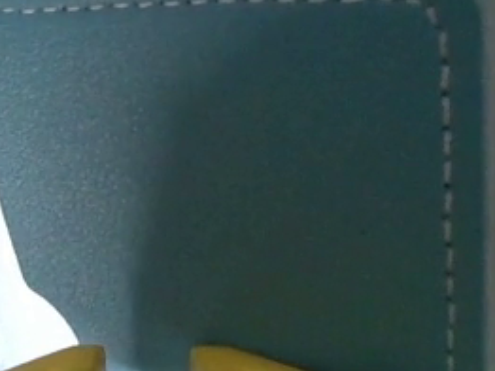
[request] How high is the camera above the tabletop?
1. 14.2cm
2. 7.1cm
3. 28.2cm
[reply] 2. 7.1cm
